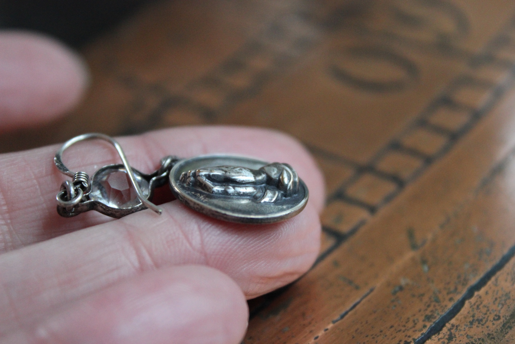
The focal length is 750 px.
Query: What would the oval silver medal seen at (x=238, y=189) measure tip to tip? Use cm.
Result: Maybe 1.8 cm.
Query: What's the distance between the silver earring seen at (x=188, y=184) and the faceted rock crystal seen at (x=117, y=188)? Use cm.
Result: Roughly 1.0 cm in a straight line.
